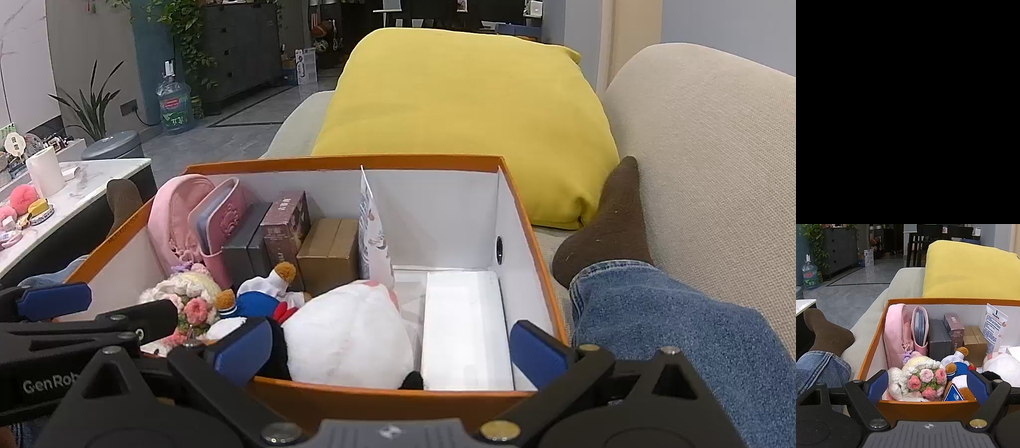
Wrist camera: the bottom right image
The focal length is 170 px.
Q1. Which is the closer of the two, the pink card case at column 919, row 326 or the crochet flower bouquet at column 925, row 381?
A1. crochet flower bouquet

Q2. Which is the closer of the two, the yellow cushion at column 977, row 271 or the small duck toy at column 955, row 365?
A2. small duck toy

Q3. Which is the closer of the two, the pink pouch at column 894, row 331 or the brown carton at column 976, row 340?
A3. pink pouch

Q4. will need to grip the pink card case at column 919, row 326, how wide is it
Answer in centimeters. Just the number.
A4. 2.5

